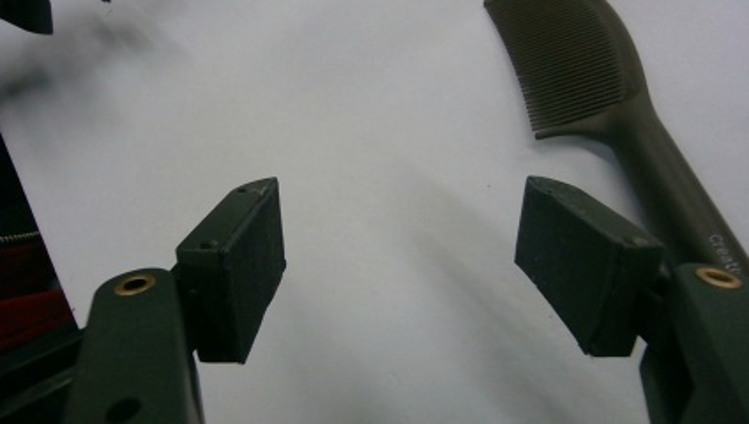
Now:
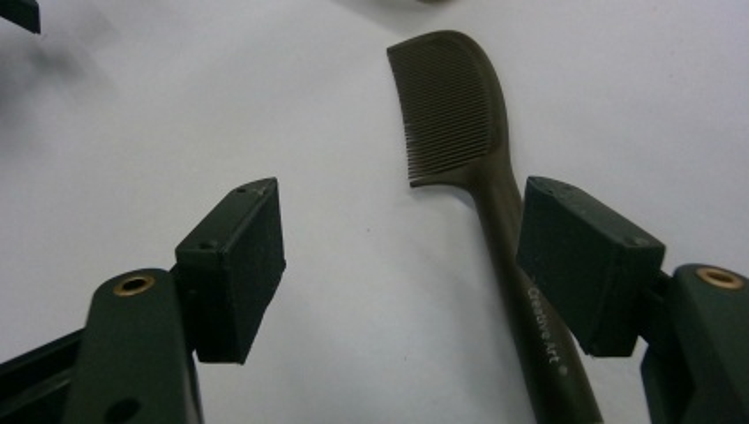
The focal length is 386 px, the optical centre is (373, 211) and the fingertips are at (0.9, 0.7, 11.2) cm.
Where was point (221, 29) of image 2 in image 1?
out of view
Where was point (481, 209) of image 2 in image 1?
[626, 158]
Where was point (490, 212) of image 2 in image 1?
[639, 159]
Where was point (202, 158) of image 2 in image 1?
[289, 121]
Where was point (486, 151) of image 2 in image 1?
[621, 97]
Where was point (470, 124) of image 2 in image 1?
[596, 72]
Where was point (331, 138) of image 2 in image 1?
[433, 94]
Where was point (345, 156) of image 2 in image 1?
[452, 111]
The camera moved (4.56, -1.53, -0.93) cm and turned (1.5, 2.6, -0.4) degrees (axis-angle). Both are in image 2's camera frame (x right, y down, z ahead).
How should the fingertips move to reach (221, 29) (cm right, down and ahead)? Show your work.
In image 1: out of view, so can't triangulate
Depth ≈ 28.8 cm
Right of the camera ≈ -11.5 cm
Down from the camera ≈ -13.8 cm
From the fingertips = (right, down, depth) − fingertips = (-11.5, -13.8, 28.8) − (0.9, 0.7, 11.2) = (-12.4, -14.5, 17.6) cm
Would the fingertips close on that exact spot? no
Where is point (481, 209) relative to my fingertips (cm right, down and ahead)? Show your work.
In image 1: (626, 158)
Lens distortion: small
Without the rotation = (626, 158) rotated by (-1.5, -2.6, 0.4) degrees = (601, 171)
Shift in x = 601 − 481 = 120 px
Pixels from centre = 601 − 373 = 228 px
Depth = (focal length × move right − pixels from centre × move ahead) / shift = (386 × 4.56 − 228 × (-0.93)) / 120 = (1760.16 − (-212.04)) / 120 = 1972.2 / 120 = 16.4 cm
Right of the camera = (x − centre x) × depth / focal length = (481 − 373) × 16.4 / 386 = 4.6 cm
Down from the camera = (y − centre y) × depth / focal length = (209 − 211) × 16.4 / 386 = -0.1 cm
From the fingertips = (right, down, depth) − fingertips = (4.6, -0.1, 16.4) − (0.9, 0.7, 11.2) = (3.7, -0.8, 5.2) cm
Would the fingertips close on that exact spot? no
